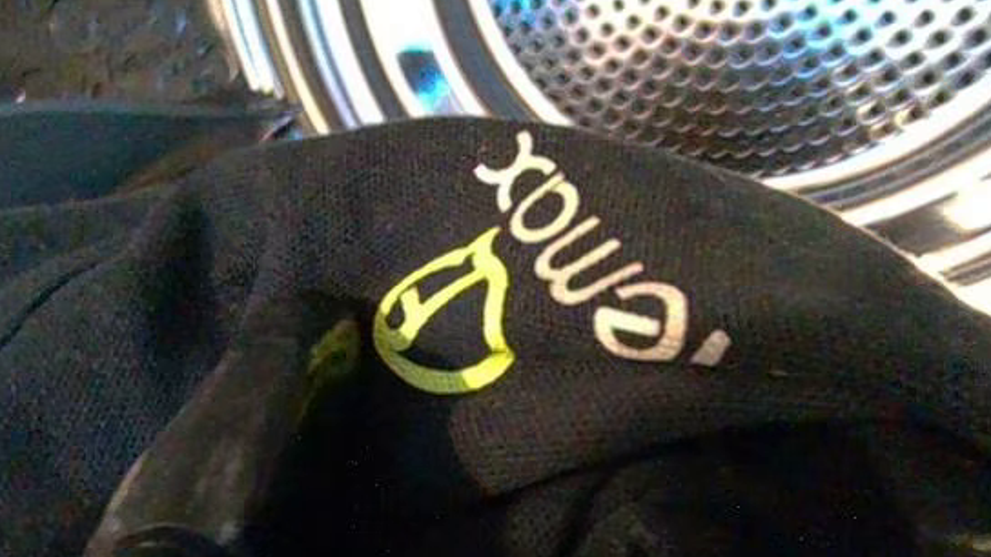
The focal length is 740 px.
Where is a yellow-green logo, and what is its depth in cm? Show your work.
Pixel: (392, 339)
Opposite edges: (385, 362), (504, 299)
Apparent size = sqrt((504 - 385)^2 + (362 - 299)^2) = 135 px
Physical size ≈ 1.7 cm
Depth = focal length * physical size / apparent size = 740 * 1.7 / 135 = 9.3 cm
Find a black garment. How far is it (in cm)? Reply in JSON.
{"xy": [611, 536], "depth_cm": 8.2}
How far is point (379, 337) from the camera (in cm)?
9.4
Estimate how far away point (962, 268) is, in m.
0.369
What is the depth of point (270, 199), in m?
0.108
